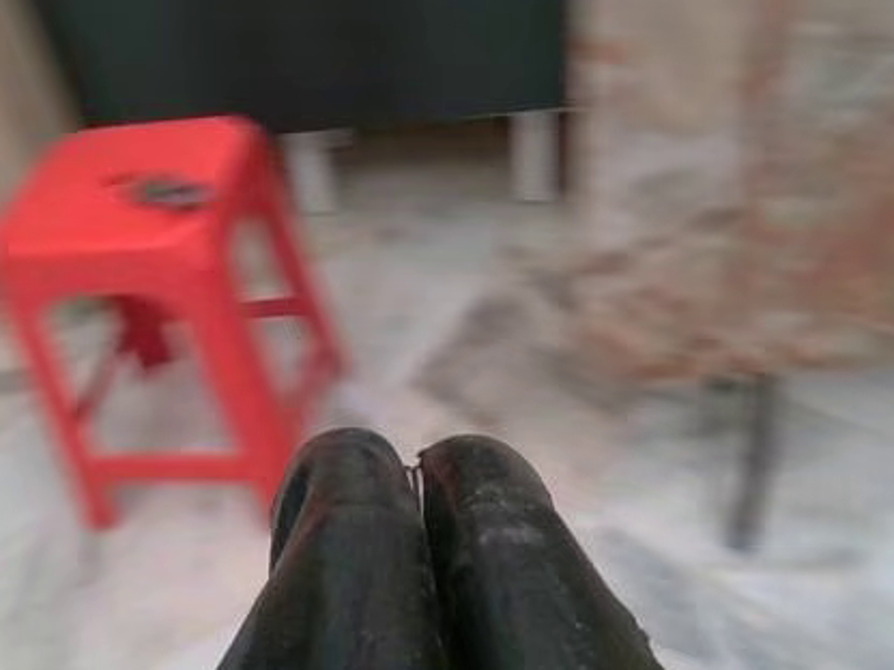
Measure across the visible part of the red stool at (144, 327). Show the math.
True span: about 36.5 cm
Opposite edges: (29, 368), (309, 270)
Apparent span = sqrt((309 - 29)^2 + (368 - 270)^2) = 297 px
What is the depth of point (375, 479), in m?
0.081
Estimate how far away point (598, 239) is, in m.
0.783
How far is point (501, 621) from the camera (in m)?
0.063
